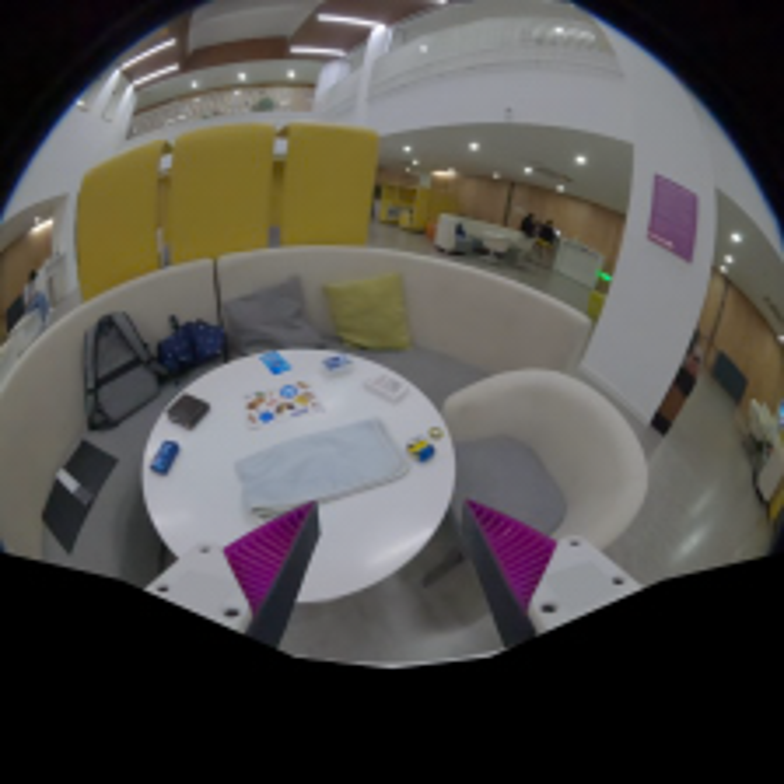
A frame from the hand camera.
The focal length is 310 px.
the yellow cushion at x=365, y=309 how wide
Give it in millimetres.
363 mm
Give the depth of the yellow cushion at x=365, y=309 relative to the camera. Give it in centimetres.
151.1 cm
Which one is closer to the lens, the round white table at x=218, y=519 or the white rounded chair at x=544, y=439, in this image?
the round white table
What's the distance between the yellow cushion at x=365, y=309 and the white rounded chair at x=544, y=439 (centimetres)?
103.3 cm
